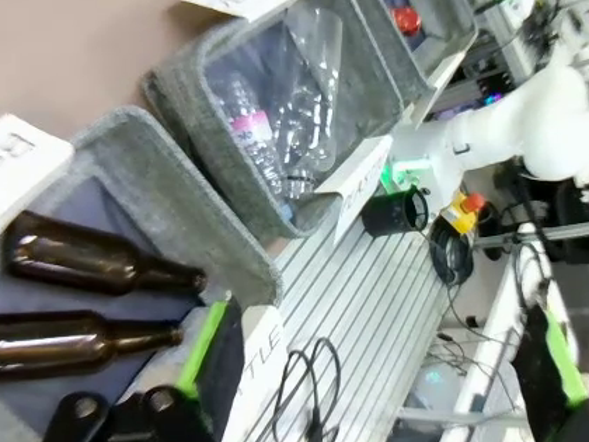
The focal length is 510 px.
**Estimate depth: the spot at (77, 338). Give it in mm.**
377mm

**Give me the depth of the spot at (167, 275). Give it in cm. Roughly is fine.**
45cm

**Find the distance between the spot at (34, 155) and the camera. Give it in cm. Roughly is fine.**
35cm

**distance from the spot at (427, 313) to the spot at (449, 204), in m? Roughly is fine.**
0.25m

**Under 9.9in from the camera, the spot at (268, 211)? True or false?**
false

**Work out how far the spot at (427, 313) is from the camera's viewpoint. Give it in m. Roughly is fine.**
1.07m

